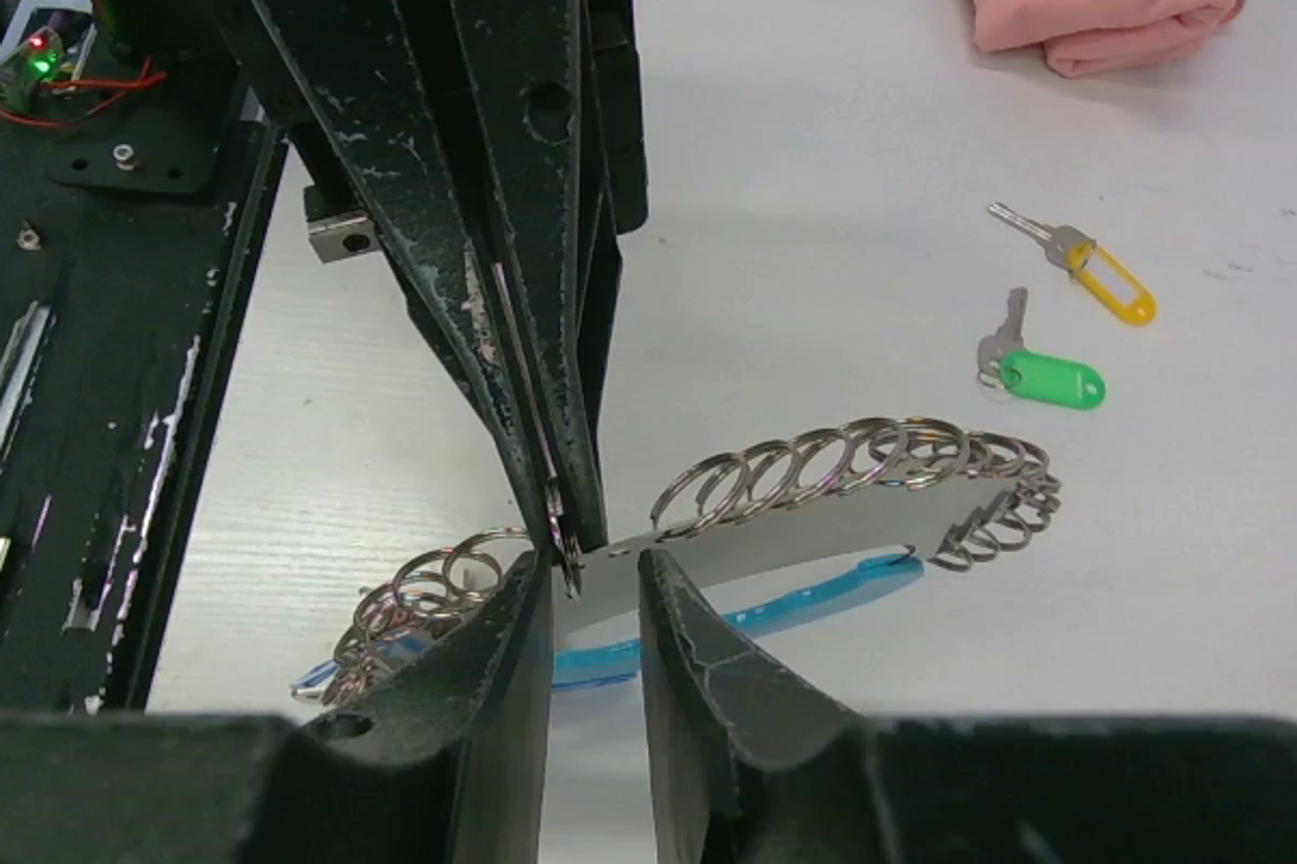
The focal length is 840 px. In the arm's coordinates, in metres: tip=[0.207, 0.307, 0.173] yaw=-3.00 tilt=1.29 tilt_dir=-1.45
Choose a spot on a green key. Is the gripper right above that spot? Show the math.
Green key: pixel (1035, 375)
Spot straight below the gripper: (553, 697)
Error right in the picture ≈ 0.205 m
Error up in the picture ≈ 0.137 m
Picture right, in the arm's axes = (cos(yaw), sin(yaw)) = (cos(-3.00), sin(-3.00)) = (-0.990, -0.141)
Picture up, in the arm's axes = (-sin(yaw), cos(yaw)) = (0.141, -0.990)
Move = error right × picture right + error up × picture up = 0.205 × (-0.990, -0.141) + 0.137 × (0.141, -0.990) = (-0.184, -0.165) m
Target = tip + move = (0.207, 0.307) + (-0.184, -0.165) = (0.023, 0.142) m
Distance to move = √((-0.184)² + (-0.165)²) = 0.247 m
Lined up (within 0.02 m)? 0.247 ≥ 0.02, so no
